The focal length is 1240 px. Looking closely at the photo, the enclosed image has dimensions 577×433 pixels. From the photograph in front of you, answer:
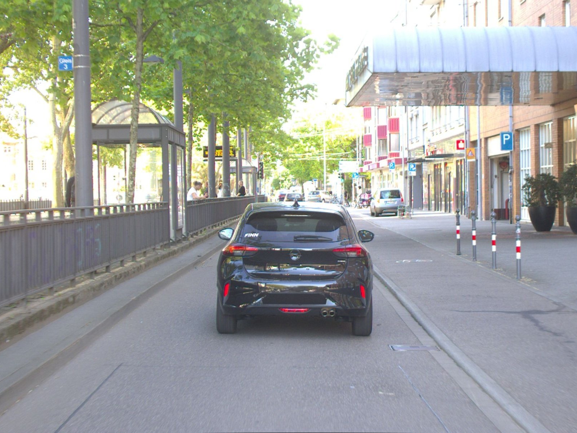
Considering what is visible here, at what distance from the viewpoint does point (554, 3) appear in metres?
45.4

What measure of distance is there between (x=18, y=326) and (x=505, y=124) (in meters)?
46.8

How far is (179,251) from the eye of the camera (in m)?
24.4

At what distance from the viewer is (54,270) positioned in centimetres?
1320

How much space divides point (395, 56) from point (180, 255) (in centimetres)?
996

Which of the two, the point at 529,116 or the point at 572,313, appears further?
the point at 529,116

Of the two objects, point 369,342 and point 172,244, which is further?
point 172,244

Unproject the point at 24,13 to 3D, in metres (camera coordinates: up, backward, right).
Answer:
(3.84, -23.62, -5.04)

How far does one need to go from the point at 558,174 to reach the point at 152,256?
2043 centimetres

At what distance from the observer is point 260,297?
12.5m

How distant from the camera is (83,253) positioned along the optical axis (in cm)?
1508

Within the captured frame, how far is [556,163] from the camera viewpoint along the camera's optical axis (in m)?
46.5

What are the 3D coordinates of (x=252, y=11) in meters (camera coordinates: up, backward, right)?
(3.72, -22.62, -0.66)

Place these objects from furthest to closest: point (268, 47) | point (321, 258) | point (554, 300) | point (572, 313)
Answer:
1. point (268, 47)
2. point (554, 300)
3. point (572, 313)
4. point (321, 258)

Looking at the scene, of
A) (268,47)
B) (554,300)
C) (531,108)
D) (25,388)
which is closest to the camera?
(25,388)

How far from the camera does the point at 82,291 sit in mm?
14905

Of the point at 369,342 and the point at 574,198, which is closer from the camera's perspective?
the point at 369,342

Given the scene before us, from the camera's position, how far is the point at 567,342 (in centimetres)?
1243

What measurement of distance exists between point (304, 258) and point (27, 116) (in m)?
56.7

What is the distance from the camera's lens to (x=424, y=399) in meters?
9.39

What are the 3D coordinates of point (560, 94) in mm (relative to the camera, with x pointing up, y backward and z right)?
(4358, -44473, 9832)

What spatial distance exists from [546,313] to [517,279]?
5.26 meters

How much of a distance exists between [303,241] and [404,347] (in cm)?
154
